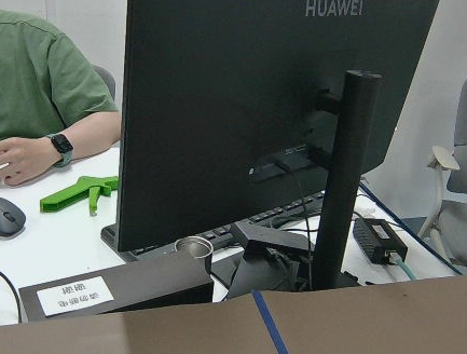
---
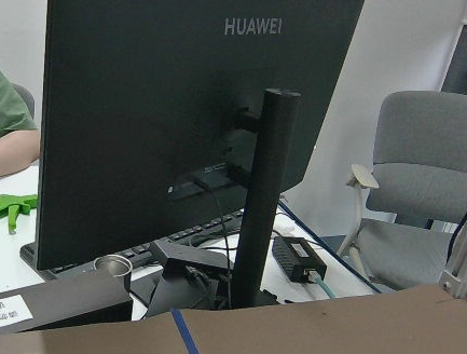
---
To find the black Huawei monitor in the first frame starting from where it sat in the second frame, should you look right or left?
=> Right.
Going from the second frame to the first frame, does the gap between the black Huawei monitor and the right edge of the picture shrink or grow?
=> Shrink.
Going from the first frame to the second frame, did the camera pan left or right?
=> Right.
